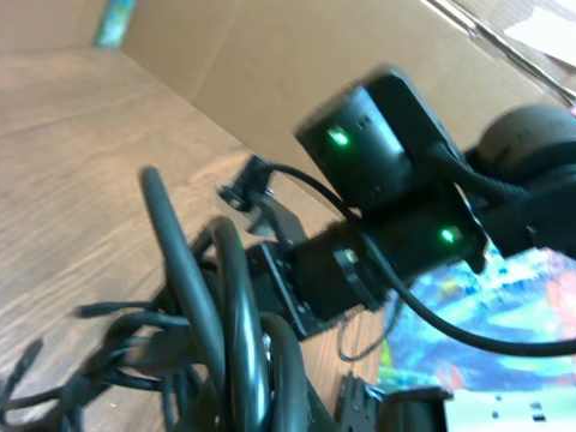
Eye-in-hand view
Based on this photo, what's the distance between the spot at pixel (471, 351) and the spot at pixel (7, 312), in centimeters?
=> 97.5 centimeters
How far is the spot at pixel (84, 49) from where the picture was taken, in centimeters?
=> 78.4 centimeters
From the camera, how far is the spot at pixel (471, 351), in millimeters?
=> 975 millimeters
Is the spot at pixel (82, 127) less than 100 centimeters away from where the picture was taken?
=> yes
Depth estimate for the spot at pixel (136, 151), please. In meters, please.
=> 0.644 meters
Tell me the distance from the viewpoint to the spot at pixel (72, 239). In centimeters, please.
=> 45.5 centimeters
